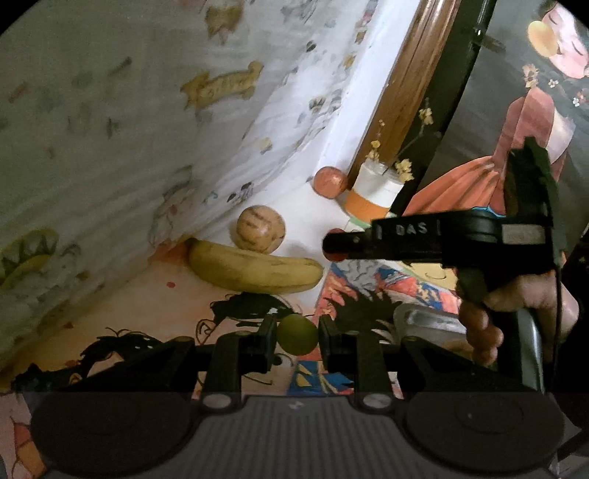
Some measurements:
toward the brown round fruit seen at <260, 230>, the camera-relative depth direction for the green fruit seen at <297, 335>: farther
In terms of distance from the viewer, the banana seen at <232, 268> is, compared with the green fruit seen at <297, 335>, farther.
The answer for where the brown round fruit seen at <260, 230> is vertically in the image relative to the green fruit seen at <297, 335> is up.
